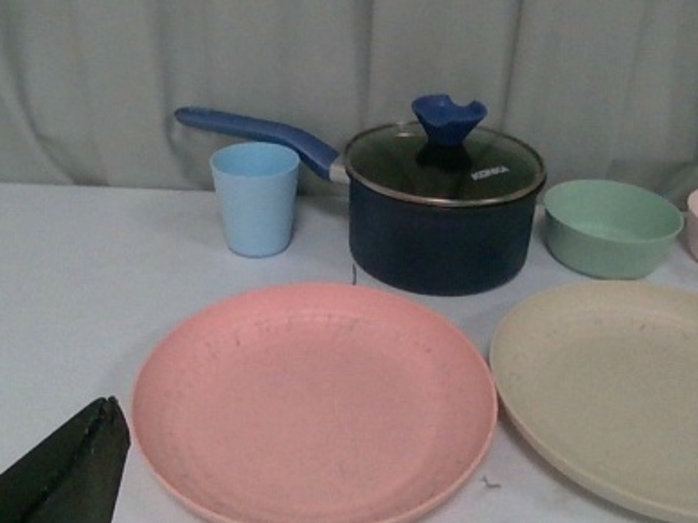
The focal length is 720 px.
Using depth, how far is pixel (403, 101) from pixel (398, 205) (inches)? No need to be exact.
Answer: 6 inches
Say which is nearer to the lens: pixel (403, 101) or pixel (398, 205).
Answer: pixel (398, 205)
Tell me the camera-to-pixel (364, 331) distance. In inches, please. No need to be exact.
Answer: 21 inches
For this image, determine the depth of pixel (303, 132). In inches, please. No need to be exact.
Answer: 26 inches
